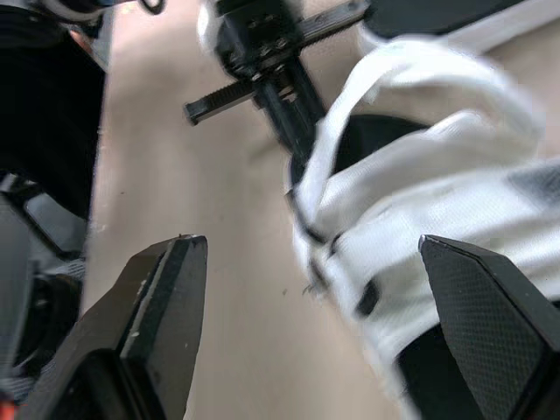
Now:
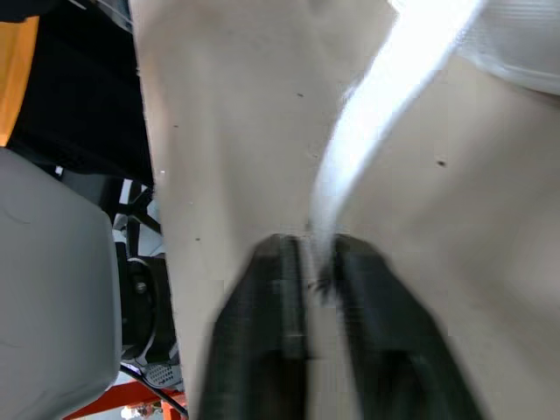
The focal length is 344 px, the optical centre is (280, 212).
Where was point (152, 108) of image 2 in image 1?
[106, 166]
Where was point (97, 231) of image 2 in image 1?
[23, 252]
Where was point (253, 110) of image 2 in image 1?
[188, 209]
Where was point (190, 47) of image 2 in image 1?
[154, 135]
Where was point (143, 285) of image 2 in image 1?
[43, 302]
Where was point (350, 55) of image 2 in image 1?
[259, 204]
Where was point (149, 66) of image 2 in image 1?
[113, 129]
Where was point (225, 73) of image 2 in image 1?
[176, 171]
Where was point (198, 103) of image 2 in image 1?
[148, 182]
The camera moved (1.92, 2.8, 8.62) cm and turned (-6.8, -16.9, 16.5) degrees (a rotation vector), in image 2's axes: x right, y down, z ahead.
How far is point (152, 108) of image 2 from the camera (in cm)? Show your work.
In image 1: (106, 166)
Lens distortion: small
With the camera's turn undone = (106, 166) rotated by (6.8, 16.9, -16.5) degrees = (206, 164)
Shift in y = 164 - 108 = 56 px
Pixels from centre = 164 - 212 = -48 px
Depth = (focal length * move down - pixels from centre * move ahead) / shift = (344 * 2.8 - (-48) * 8.62) / 56 = (963.2 - (-413.76)) / 56 = 1376.96 / 56 = 24.6 cm
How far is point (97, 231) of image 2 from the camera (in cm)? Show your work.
In image 1: (23, 252)
Lens distortion: small
With the camera's turn undone = (23, 252) rotated by (6.8, 16.9, -16.5) degrees = (169, 255)
Shift in x = 169 - 97 = 72 px
Pixels from centre = 169 - 280 = -111 px
Depth = (focal length * move right - pixels from centre * move ahead) / shift = (344 * 1.92 - (-111) * 8.62) / 72 = (660.48 - (-956.82)) / 72 = 1617.3 / 72 = 22.5 cm
